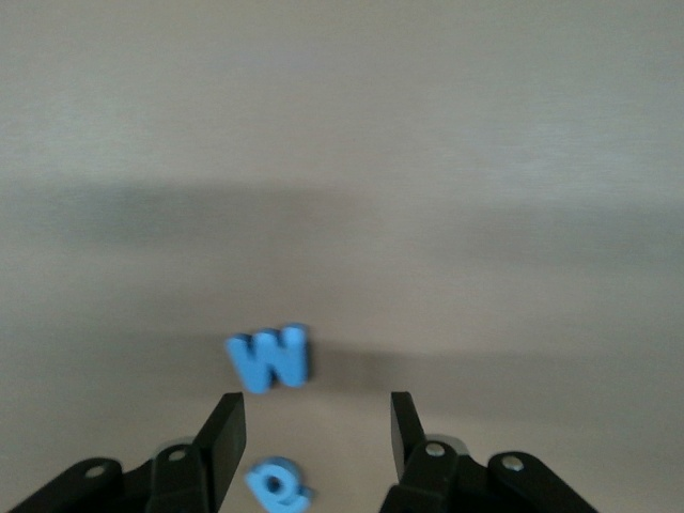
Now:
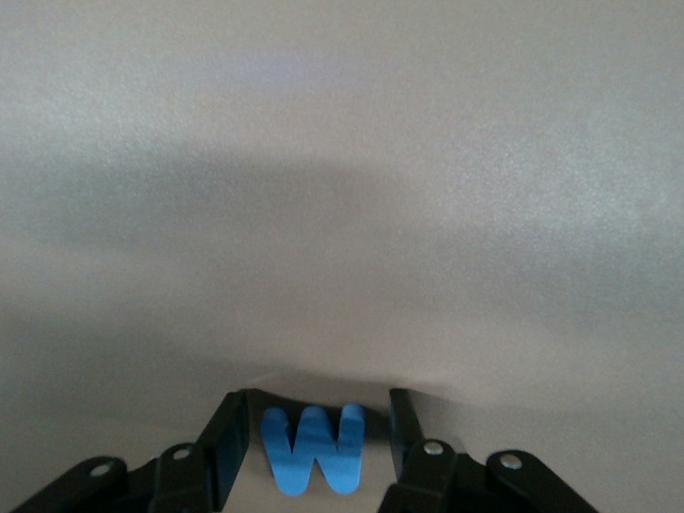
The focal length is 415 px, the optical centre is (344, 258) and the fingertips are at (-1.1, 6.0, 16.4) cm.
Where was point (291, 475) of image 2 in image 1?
[253, 373]
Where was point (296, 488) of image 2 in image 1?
[259, 384]
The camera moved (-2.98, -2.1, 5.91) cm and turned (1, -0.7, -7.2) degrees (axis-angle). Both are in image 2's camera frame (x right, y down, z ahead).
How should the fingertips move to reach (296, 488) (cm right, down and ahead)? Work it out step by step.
Same point in image 1: (259, 384)
Lens distortion: small
Corrected for the turn = (259, 384) rotated by (-1, 0.7, 7.2) degrees = (248, 380)
Parallax in y = 380 − 488 = -108 px
Pixels from centre = 380 − 258 = 122 px
Depth = (focal length × move down − pixels from centre × move ahead) / parallax = (415 × (-2.1) − 122 × 5.91) / (-108) = (-871.5 − 721.02) / (-108) = -1592.52 / (-108) = 14.7 cm
Right of the camera ≈ -1.7 cm
Down from the camera ≈ 8.3 cm
Offset = (right, down, depth) − fingertips = (-1.7, 8.3, 14.7) − (-1.1, 6.0, 16.4) = (-0.6, 2.3, -1.7) cm
Between the fingers? no
